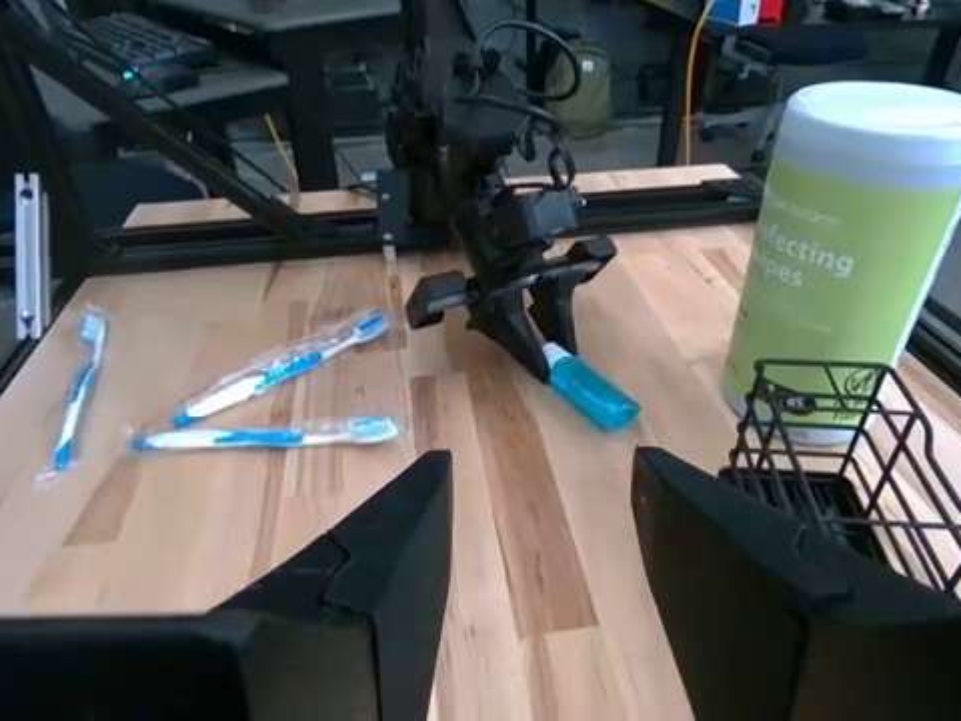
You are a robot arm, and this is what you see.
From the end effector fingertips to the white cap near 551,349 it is 0.396m.
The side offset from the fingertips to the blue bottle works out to 0.055m to the right.
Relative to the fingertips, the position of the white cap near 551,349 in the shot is higher.
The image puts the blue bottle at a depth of 0.473m.
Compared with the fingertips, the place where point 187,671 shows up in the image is lower.
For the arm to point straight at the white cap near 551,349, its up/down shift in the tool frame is 0.113m down.
